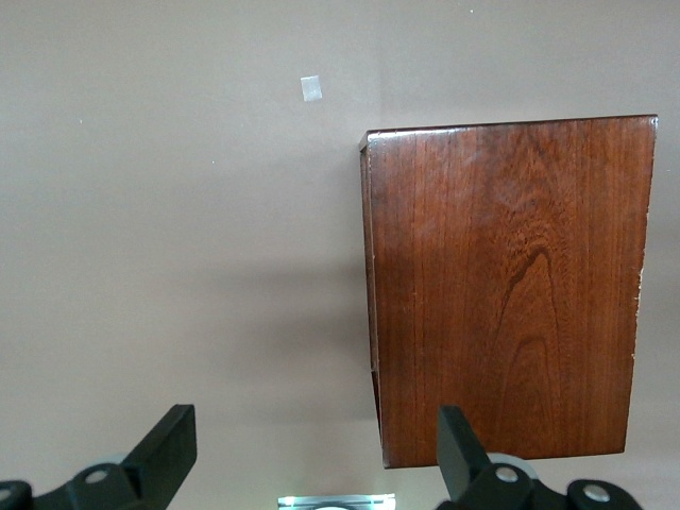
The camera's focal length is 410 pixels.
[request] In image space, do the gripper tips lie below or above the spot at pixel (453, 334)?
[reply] below
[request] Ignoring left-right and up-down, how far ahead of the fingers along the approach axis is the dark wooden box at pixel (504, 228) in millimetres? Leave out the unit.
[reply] 220
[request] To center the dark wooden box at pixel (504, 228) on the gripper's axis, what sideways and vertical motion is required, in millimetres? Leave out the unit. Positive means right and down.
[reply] [157, -71]
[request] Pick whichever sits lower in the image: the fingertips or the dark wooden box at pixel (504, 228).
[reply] the fingertips
